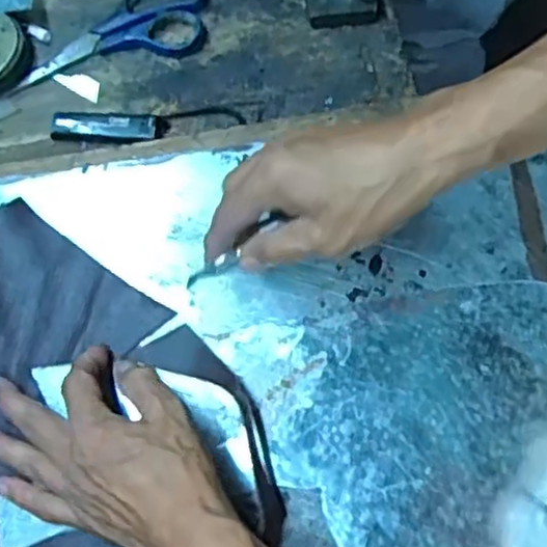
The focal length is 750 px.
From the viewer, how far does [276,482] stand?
0.439m

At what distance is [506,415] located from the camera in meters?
0.441

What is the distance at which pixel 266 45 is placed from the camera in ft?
1.882

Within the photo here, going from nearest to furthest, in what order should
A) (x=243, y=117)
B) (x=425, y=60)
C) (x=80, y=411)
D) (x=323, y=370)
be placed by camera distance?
(x=80, y=411)
(x=323, y=370)
(x=243, y=117)
(x=425, y=60)

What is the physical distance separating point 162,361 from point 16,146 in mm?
214

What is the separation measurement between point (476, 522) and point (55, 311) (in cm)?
28.7

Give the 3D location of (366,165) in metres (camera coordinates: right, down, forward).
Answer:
(0.046, -0.053, 0.367)

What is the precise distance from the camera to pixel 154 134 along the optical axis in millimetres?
549

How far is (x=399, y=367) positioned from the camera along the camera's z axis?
0.456 m

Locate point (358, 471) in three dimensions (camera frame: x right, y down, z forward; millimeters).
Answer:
(49, 115, 439)

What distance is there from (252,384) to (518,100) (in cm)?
22.4

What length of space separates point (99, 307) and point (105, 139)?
0.137 meters

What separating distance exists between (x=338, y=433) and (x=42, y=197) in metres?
0.255

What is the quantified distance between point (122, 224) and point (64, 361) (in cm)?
9.9

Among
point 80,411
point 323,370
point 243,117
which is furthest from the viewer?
point 243,117

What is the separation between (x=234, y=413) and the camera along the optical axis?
45.6 centimetres

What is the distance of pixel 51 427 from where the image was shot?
0.430 meters

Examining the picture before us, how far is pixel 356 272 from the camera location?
1.565 feet

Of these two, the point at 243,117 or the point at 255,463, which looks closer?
the point at 255,463

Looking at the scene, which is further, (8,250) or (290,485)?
(8,250)

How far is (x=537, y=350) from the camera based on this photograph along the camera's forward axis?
1.484 ft

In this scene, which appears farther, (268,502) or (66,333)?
(66,333)

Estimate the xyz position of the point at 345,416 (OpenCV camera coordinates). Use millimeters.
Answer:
(43, 85, 450)
